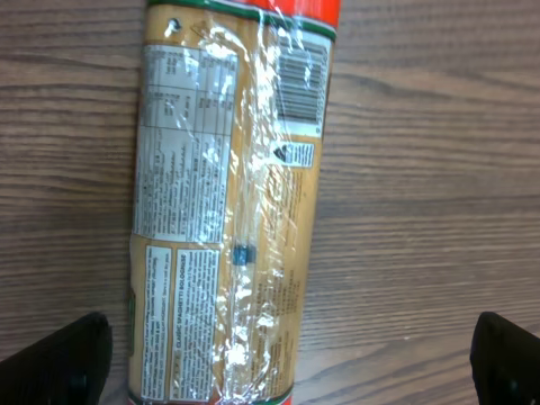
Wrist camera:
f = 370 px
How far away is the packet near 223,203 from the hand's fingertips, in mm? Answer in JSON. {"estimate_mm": 77}
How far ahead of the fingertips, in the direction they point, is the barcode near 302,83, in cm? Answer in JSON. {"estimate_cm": 9.6}
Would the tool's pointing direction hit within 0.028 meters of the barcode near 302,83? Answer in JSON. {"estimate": false}
